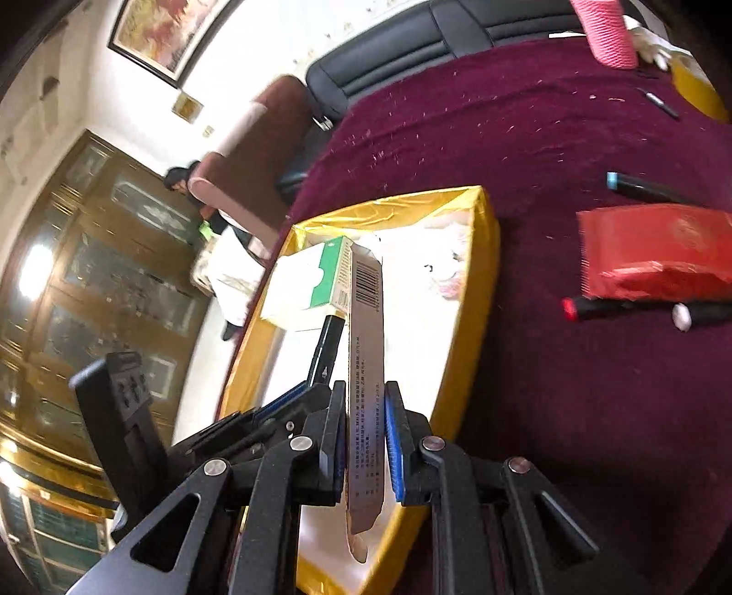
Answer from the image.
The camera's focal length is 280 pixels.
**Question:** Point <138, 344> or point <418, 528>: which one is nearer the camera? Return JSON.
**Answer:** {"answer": "point <418, 528>"}

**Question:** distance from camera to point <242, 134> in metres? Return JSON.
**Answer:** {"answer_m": 1.07}

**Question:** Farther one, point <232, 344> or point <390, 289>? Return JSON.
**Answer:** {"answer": "point <232, 344>"}

